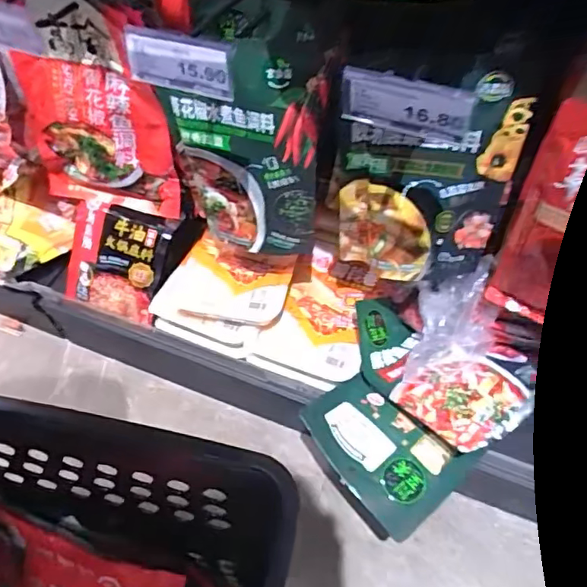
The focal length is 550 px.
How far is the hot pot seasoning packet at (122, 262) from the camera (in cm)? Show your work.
Edges: (130, 208), (100, 309)
True span ~ 15.6 cm
Span in the image = sqrt((130 - 100)**2 + (309 - 208)**2) = 105 px
Distance from the camera = focal length * true span / span in the image = 550 * 15.6 / 105 = 81.7 cm
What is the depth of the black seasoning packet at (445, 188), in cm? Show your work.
Edges: (432, 82), (432, 281)
True span ~ 22.3 cm
Span in the image = 281 - 82 = 199 px
Distance from the camera = focal length * true span / span in the image = 550 * 22.3 / 199 = 61.6 cm
